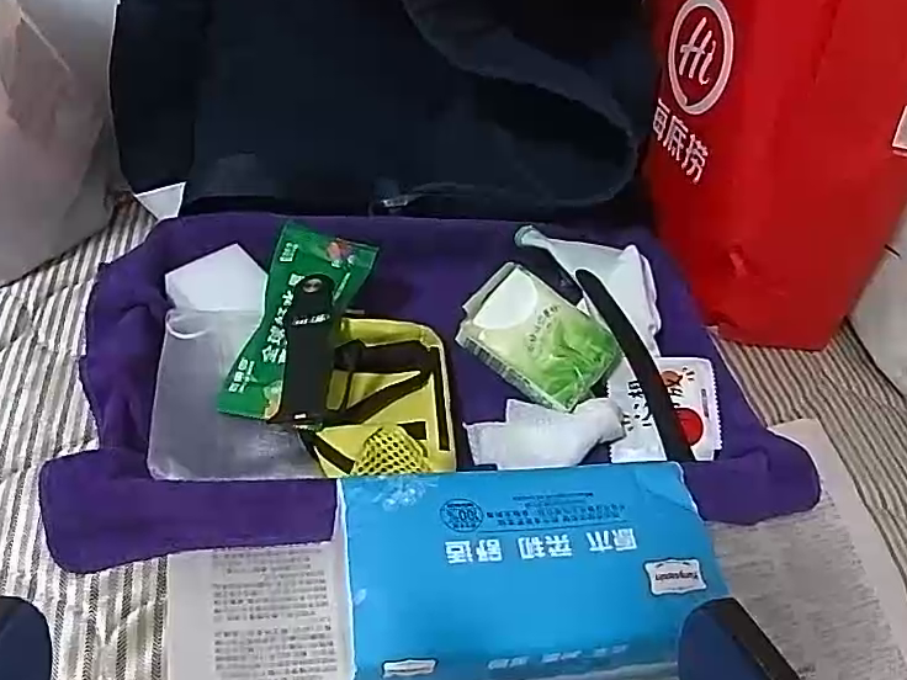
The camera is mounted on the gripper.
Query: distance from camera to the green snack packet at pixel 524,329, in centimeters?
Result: approximately 39.7 centimeters
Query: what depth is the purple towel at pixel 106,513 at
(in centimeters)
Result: approximately 32.3 centimeters
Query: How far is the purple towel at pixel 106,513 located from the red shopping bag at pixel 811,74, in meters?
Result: approximately 0.426 meters
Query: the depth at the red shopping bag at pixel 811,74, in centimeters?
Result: approximately 33.5 centimeters
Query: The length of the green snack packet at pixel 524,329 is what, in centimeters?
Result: approximately 8.0 centimeters
